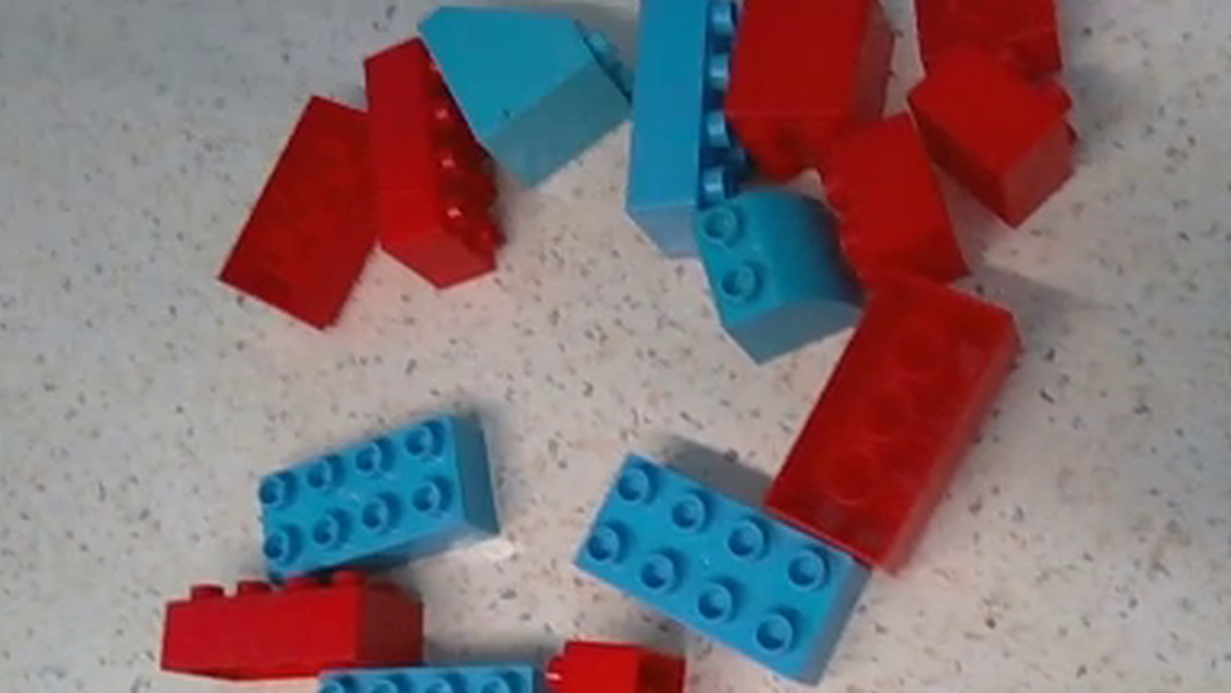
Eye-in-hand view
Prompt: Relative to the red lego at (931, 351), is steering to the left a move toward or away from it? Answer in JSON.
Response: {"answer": "away from"}

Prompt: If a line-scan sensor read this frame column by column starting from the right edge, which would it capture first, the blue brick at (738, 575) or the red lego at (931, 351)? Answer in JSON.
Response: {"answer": "the red lego"}

